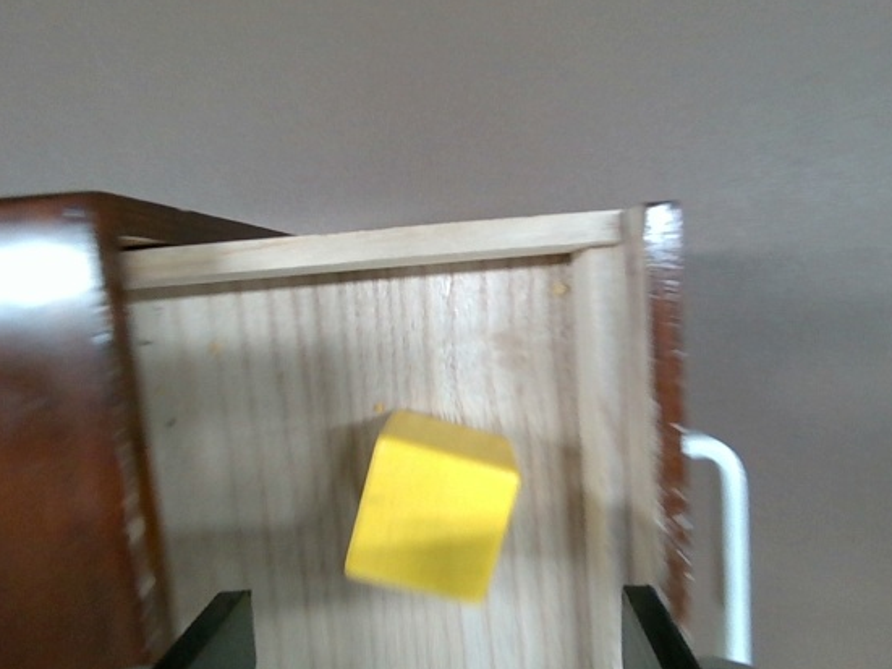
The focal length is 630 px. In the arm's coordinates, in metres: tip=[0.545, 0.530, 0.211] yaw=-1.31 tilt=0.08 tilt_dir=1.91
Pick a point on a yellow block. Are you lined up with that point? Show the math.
Yellow block: pixel (441, 486)
Going straight down, the gripper lands at: (457, 532)
Error right in the picture ≈ -0.005 m
Error up in the picture ≈ 0.016 m
Picture right, in the arm's axes = (cos(yaw), sin(yaw)) = (cos(-1.31), sin(-1.31)) = (0.258, -0.966)
Picture up, in the arm's axes = (-sin(yaw), cos(yaw)) = (0.966, 0.258)
Move = error right * picture right + error up * picture up = -0.005 * (0.258, -0.966) + 0.016 * (0.966, 0.258) = (0.014, 0.009) m
Target = tip + move = (0.545, 0.530) + (0.014, 0.009) = (0.559, 0.539) m
Length of the move = sqrt(0.014^2 + 0.009^2) = 0.017 m
Lined up (within 0.02 m)? 0.017 < 0.02, so yes
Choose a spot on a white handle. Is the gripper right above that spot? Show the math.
White handle: pixel (737, 619)
Going straight down, the gripper lands at: (457, 532)
Error right in the picture ≈ 0.102 m
Error up in the picture ≈ -0.043 m
Picture right, in the arm's axes = (cos(yaw), sin(yaw)) = (cos(-1.31), sin(-1.31)) = (0.258, -0.966)
Picture up, in the arm's axes = (-sin(yaw), cos(yaw)) = (0.966, 0.258)
Move = error right * picture right + error up * picture up = 0.102 * (0.258, -0.966) + (-0.043) * (0.966, 0.258) = (-0.015, -0.110) m
Target = tip + move = (0.545, 0.530) + (-0.015, -0.110) = (0.530, 0.420) m
Length of the move = sqrt((-0.015)^2 + (-0.110)^2) = 0.111 m
Lined up (within 0.02 m)? 0.111 >= 0.02, so no
